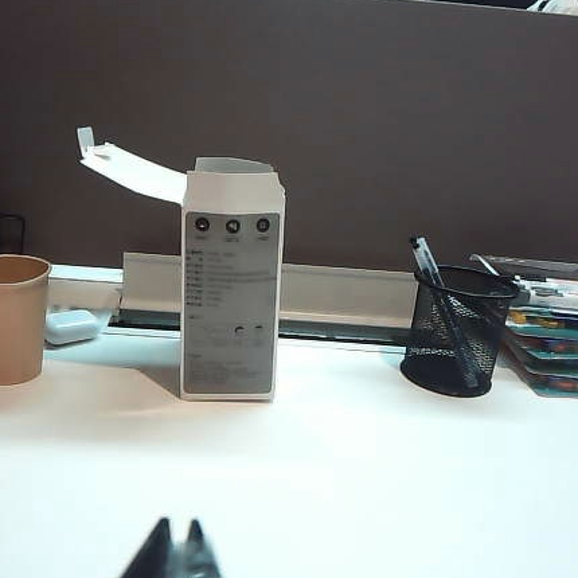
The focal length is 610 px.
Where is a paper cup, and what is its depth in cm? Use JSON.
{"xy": [3, 288], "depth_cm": 47.5}
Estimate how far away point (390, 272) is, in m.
0.74
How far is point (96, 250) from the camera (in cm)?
74.2
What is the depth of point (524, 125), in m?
0.69
